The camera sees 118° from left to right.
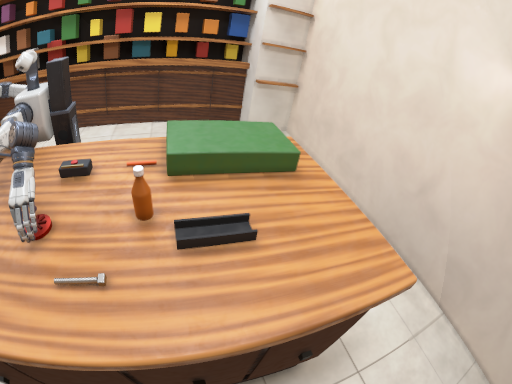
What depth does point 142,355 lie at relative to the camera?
0.34 metres

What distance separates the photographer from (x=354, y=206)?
827 mm

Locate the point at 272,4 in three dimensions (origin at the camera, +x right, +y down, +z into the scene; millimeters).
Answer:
(192, -2183, 2316)

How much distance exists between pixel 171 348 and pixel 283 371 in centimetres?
93.8

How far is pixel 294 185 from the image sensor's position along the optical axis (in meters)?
0.87

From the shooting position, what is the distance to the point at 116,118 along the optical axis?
2.95 meters

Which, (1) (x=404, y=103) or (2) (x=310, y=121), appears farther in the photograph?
(2) (x=310, y=121)

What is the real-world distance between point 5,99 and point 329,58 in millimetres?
4382

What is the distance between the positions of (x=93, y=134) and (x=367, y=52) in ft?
10.80

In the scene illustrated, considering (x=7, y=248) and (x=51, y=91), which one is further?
(x=51, y=91)

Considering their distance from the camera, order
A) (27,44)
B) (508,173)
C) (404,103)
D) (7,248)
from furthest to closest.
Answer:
(27,44), (404,103), (508,173), (7,248)

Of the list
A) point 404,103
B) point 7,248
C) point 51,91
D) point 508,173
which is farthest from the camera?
point 404,103

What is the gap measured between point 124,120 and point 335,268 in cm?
337.6

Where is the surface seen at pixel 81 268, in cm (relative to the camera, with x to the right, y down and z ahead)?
(-39.9, 17.5, 45.2)

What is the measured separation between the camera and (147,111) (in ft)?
10.06

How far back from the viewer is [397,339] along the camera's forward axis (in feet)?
3.89

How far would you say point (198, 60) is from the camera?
2.83 meters

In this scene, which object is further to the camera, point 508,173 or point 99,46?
point 99,46

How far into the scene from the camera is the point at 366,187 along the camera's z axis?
217.6 centimetres

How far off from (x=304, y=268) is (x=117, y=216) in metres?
0.51

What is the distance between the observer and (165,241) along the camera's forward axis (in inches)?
22.61

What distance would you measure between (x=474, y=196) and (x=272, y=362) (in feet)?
5.05

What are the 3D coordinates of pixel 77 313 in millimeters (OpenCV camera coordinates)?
(-359, 244, 367)
